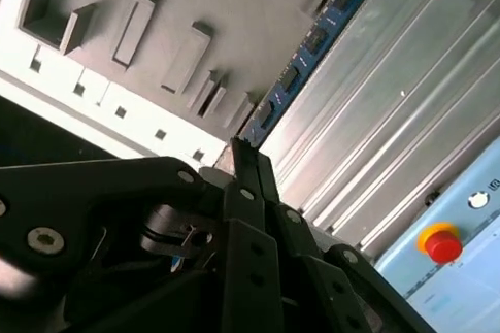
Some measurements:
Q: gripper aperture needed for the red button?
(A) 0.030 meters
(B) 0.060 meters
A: A
